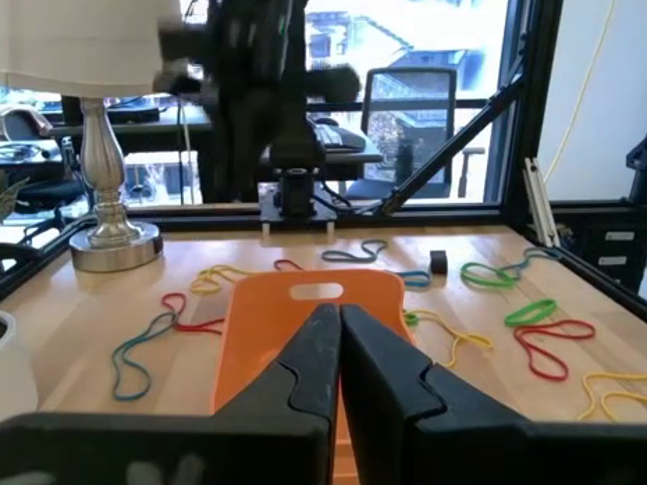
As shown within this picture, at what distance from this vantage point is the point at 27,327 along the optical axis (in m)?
0.451

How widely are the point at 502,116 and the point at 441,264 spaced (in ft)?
1.003

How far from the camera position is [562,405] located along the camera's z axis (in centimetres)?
36.0

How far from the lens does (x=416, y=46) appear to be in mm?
2576

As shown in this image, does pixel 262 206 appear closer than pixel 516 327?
No

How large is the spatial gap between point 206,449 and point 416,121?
207.3 cm

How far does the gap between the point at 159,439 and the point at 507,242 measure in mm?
724

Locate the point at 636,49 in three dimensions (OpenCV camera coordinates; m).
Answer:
(1.642, -1.020, 2.514)

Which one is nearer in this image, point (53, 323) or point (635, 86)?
point (53, 323)

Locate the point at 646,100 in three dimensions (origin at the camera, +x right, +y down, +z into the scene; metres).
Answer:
(1.751, -0.774, 2.602)

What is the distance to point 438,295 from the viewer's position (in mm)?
534

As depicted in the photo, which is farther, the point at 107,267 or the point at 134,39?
the point at 107,267

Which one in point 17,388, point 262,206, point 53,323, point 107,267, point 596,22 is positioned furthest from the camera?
point 596,22

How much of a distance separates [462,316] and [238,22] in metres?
0.356

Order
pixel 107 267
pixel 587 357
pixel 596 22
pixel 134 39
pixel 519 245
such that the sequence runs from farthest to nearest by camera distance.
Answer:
pixel 596 22 → pixel 519 245 → pixel 107 267 → pixel 134 39 → pixel 587 357

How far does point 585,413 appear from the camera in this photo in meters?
0.349

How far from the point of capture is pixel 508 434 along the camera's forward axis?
38mm

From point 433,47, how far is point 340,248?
2.286 m

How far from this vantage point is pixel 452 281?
0.568m

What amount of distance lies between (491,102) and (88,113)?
58.2 centimetres

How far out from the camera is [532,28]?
2.222 ft

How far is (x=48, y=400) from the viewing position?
0.346 metres

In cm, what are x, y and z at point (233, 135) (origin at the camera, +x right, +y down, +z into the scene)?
(-7.4, -8.6, 36.0)
